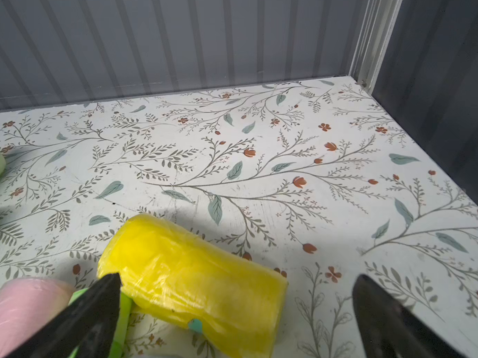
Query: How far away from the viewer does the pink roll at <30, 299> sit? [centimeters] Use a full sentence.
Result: The pink roll at <30, 299> lies at roughly 15.0 cm from the camera.
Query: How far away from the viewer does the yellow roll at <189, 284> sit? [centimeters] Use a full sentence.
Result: The yellow roll at <189, 284> lies at roughly 15.3 cm from the camera.
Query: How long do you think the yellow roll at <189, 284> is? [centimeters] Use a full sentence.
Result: The longest visible dimension of the yellow roll at <189, 284> is 13.1 cm.
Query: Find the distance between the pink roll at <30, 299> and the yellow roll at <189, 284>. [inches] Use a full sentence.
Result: The estimated distance from the yellow roll at <189, 284> to the pink roll at <30, 299> is 4.0 in.
